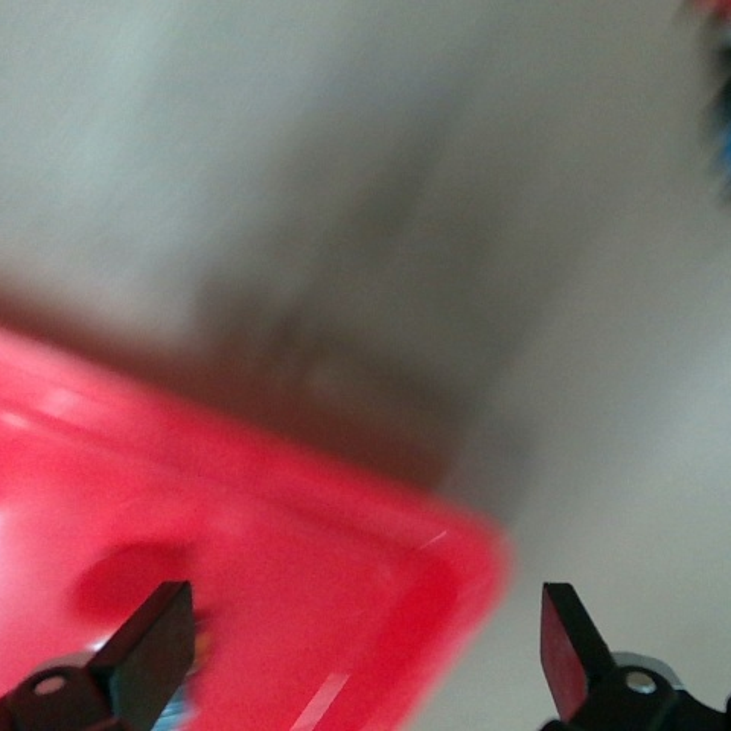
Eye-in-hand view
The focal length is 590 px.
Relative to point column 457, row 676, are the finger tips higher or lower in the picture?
In the picture, the finger tips appear higher than point column 457, row 676.
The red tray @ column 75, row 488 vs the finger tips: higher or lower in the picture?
In the picture, the red tray @ column 75, row 488 appears higher than the finger tips.
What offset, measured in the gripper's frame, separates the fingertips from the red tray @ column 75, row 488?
Head 11.2 centimeters to the left, 1.5 centimeters up and 5.3 centimeters forward.
